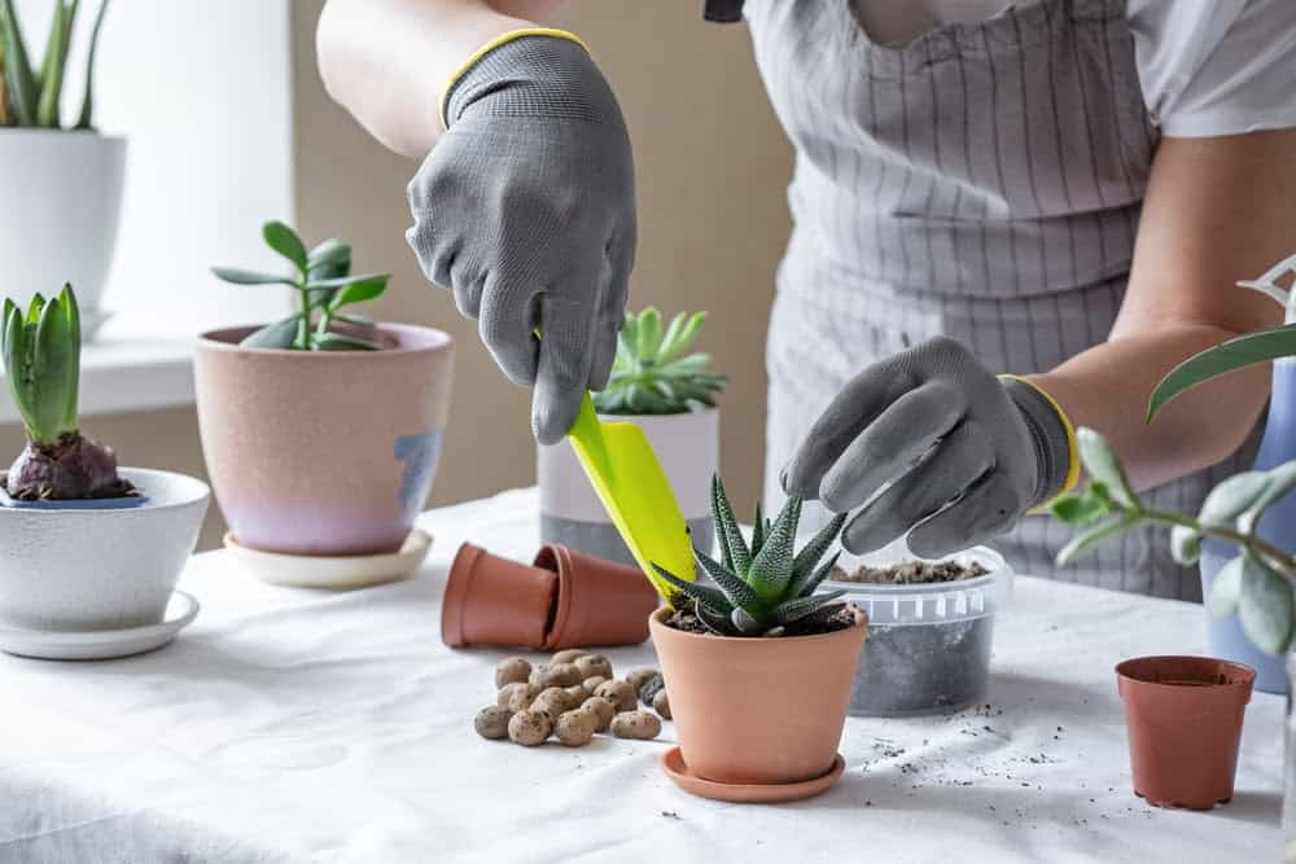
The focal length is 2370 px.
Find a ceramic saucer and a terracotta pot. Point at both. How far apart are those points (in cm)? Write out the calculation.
Ceramic saucer: at (332, 565), depth ≈ 140.2 cm
Terracotta pot: at (324, 438), depth ≈ 139.6 cm
Offset in the image plane ≈ 7.5 cm
Depth offset = 140.2 − 139.6 = 0.6 cm
Total distance = √(offset in the image plane² + depth offset²) = √(7.5² + 0.6²) = 7.5 cm
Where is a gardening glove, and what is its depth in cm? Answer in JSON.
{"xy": [532, 216], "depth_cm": 116.3}
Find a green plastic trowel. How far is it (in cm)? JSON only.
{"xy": [635, 494], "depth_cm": 114.4}
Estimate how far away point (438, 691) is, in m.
1.21
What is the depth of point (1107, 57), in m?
1.53
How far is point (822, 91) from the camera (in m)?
1.57
